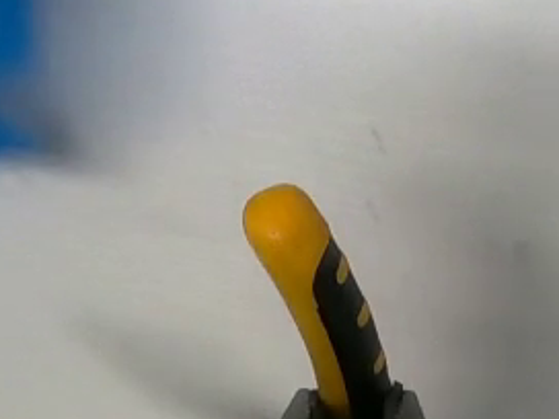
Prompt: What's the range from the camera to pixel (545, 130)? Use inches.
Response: Its depth is about 8 inches.

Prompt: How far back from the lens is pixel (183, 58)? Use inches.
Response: The depth is 9 inches.

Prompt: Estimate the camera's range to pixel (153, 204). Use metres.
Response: Around 0.25 metres.

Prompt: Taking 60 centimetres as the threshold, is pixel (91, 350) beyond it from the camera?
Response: no

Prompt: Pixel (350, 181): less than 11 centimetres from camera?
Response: no

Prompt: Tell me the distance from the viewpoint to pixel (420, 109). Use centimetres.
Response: About 22 centimetres.

